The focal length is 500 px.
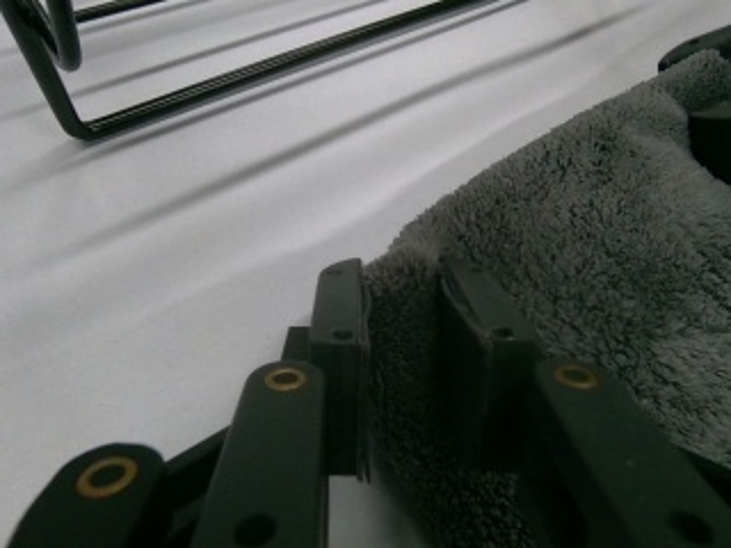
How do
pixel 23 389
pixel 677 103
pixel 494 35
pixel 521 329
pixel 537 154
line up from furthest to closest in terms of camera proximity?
1. pixel 494 35
2. pixel 677 103
3. pixel 537 154
4. pixel 23 389
5. pixel 521 329

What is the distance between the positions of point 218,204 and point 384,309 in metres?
0.053

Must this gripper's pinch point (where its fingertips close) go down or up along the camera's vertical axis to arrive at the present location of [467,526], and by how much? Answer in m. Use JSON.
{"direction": "down", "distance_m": 0.034}

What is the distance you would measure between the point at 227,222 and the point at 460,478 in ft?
0.249

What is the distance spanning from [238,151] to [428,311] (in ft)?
0.220

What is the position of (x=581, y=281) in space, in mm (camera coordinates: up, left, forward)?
(-2, -46, 107)

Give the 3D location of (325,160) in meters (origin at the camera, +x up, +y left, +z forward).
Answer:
(0.030, 0.011, 0.132)

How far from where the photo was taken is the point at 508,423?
0.241ft

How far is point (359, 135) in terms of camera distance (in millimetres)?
138

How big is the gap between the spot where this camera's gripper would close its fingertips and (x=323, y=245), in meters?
0.023

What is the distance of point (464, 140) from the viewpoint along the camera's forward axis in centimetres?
14.7

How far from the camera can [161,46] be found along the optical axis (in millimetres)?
132

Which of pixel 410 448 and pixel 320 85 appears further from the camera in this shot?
pixel 320 85

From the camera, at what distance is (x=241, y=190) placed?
12.2 centimetres

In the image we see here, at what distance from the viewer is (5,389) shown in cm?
9.3

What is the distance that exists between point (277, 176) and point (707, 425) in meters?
0.108

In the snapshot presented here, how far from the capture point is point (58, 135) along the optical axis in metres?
0.115

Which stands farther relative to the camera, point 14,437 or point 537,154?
point 537,154

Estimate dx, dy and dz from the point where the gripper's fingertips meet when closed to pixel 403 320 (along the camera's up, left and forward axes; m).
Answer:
(-0.001, -0.001, -0.021)

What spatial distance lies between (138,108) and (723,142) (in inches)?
5.93

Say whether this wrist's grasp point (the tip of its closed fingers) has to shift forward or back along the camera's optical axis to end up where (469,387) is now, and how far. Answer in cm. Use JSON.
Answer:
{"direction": "back", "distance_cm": 3.5}

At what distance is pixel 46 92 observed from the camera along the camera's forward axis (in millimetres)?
100

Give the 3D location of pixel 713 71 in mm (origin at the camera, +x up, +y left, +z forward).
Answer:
(55, -94, 137)

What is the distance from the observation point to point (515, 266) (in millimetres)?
106

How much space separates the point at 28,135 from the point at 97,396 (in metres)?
0.065

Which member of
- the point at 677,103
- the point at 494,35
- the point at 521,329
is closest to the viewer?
the point at 521,329

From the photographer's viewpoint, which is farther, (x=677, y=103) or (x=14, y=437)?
(x=677, y=103)
